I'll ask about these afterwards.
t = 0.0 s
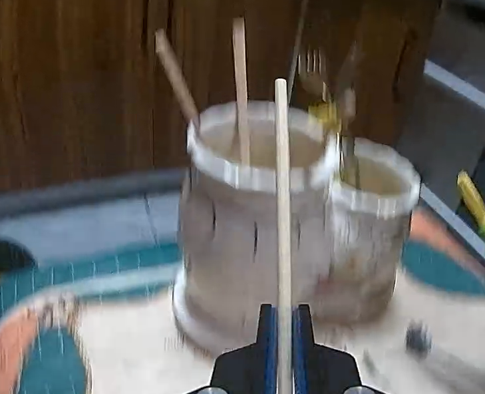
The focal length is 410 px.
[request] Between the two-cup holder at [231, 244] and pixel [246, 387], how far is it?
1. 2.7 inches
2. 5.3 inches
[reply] 2.
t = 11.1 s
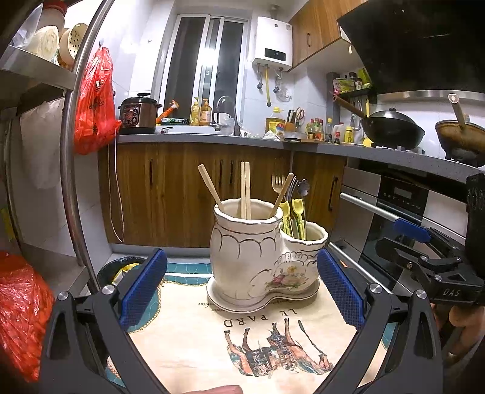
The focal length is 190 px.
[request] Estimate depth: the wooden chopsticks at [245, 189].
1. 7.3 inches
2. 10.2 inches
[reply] 2.
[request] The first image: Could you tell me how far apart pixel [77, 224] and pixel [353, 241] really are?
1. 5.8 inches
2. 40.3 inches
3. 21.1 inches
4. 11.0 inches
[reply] 2.
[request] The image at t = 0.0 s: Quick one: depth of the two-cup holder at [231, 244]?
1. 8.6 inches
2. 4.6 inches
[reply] 1.
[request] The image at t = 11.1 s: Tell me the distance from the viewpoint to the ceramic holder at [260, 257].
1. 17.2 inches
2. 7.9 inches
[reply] 2.
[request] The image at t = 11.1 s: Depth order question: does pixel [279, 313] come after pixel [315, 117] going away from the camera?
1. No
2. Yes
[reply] 1.
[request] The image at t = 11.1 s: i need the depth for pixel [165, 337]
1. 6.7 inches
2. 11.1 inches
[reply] 1.
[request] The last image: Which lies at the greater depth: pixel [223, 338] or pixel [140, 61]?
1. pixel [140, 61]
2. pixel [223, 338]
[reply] 1.
